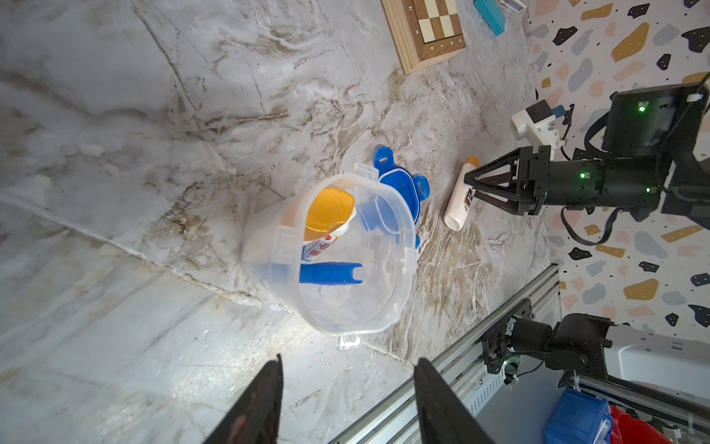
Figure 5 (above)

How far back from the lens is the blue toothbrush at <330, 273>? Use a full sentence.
The blue toothbrush at <330, 273> has a depth from the camera of 16.7 centimetres.

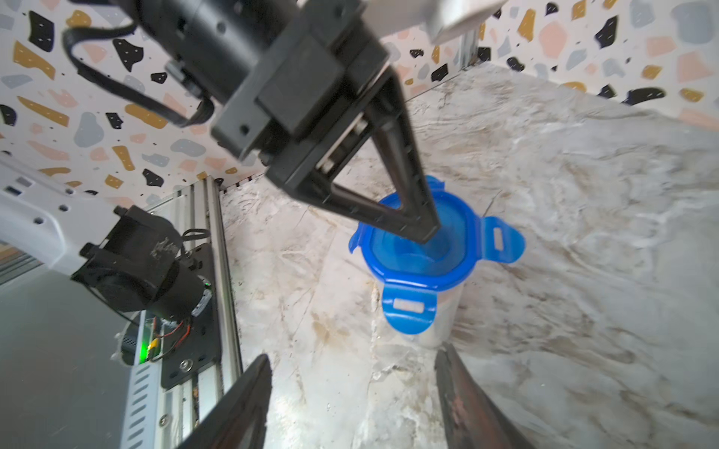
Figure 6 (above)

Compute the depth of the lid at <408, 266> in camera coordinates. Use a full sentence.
The lid at <408, 266> sits 16.9 centimetres from the camera.

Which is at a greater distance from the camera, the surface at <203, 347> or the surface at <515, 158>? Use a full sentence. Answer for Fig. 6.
Of the two, the surface at <203, 347> and the surface at <515, 158>, the farther is the surface at <515, 158>.

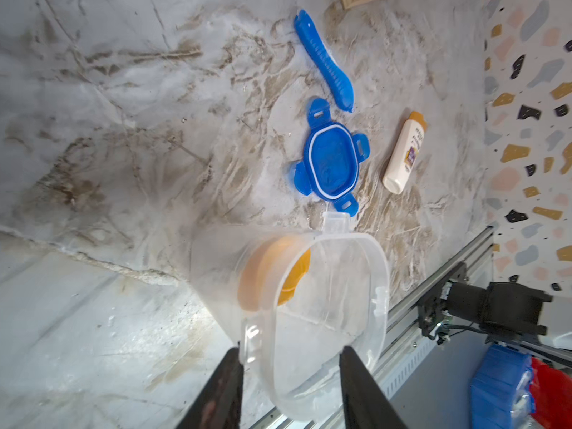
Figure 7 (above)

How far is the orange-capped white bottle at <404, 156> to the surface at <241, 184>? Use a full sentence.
distance from the orange-capped white bottle at <404, 156> to the surface at <241, 184> is roughly 24.4 centimetres

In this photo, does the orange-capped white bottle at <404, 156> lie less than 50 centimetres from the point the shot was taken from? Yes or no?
yes

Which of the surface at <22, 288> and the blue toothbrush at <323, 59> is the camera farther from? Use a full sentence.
When the surface at <22, 288> and the blue toothbrush at <323, 59> are compared by camera distance, the farther is the blue toothbrush at <323, 59>.

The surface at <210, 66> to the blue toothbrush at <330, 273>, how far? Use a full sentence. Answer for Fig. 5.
The segment joining the surface at <210, 66> and the blue toothbrush at <330, 273> has a length of 19.6 centimetres.

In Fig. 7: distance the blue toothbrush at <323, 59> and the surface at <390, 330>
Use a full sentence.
The distance of the blue toothbrush at <323, 59> from the surface at <390, 330> is about 37.4 centimetres.

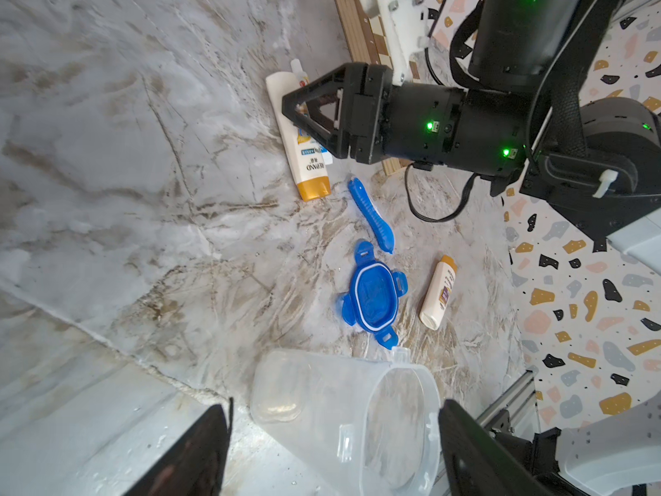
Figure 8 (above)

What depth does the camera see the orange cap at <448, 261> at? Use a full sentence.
Seen from the camera, the orange cap at <448, 261> lies at a depth of 45.3 centimetres.

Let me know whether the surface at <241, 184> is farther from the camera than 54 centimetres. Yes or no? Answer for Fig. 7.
no

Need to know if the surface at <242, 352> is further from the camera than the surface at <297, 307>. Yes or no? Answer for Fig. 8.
no

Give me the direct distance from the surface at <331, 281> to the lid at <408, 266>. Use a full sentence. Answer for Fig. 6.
The direct distance between the surface at <331, 281> and the lid at <408, 266> works out to 19.2 centimetres.

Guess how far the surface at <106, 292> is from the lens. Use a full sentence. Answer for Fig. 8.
The distance between the lens and the surface at <106, 292> is 18.9 centimetres.

